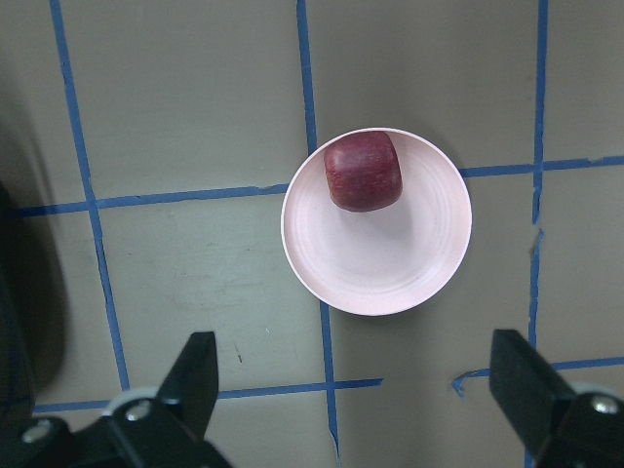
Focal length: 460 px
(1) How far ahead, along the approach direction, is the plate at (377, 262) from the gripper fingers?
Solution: 33.3 centimetres
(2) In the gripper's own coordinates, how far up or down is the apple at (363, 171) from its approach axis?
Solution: up 4.1 centimetres
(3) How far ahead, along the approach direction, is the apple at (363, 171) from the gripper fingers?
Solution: 25.6 centimetres
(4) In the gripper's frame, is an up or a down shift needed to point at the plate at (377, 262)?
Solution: down
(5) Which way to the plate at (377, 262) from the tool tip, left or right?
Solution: right
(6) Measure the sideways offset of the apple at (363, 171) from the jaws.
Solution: right 2.1 centimetres
